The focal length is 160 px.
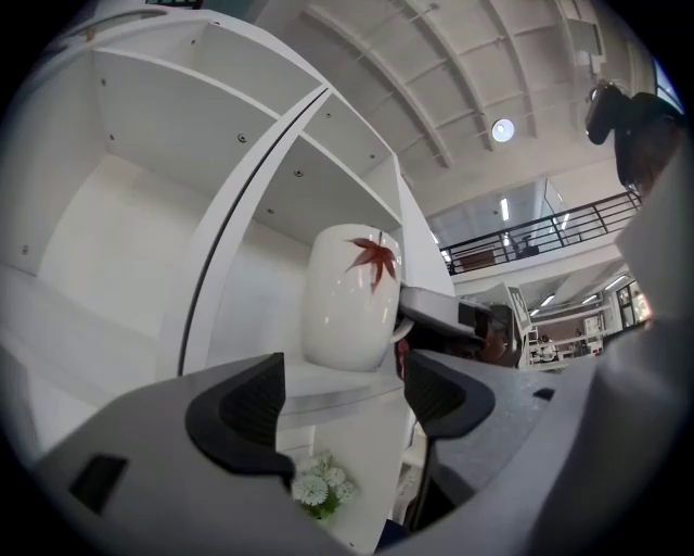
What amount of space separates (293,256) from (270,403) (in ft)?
1.24

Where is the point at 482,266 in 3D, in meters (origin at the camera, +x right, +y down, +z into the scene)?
(3.263, -0.224, 3.287)

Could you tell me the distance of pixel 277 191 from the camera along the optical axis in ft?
0.88

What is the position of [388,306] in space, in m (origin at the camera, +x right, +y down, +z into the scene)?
(0.028, 0.021, 0.106)

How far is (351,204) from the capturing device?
29.0 cm

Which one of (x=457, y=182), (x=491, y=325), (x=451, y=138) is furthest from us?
(x=457, y=182)

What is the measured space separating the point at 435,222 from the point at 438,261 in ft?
11.53

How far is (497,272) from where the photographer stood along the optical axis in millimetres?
2796

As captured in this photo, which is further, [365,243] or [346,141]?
[346,141]

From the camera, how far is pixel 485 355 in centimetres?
12.2

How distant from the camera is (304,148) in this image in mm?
192

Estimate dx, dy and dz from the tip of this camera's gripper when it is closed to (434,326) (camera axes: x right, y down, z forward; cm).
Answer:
(6.7, -1.0, 1.7)

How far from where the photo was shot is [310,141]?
18.6 cm

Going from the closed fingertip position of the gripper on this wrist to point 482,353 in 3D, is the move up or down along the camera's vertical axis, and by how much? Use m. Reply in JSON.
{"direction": "down", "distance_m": 0.023}

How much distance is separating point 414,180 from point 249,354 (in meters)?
4.71

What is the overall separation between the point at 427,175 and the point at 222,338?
4.53 m

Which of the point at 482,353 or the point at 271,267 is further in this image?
the point at 271,267

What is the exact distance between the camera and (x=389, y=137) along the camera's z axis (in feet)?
8.64

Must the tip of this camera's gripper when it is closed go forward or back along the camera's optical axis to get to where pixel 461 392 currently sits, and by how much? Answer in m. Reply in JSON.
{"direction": "back", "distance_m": 0.068}

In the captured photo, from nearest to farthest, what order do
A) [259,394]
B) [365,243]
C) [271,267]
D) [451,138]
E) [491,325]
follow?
[259,394]
[365,243]
[491,325]
[271,267]
[451,138]

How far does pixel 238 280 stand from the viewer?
30.4cm

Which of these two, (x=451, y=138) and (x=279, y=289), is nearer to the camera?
(x=279, y=289)

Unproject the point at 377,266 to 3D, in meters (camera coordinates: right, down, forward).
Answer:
(0.020, -0.006, 0.105)

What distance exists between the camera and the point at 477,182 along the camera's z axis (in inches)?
112.89

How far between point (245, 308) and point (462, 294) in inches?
165.13

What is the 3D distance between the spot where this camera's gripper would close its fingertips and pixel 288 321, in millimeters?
298

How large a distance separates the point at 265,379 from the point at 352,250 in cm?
8.6
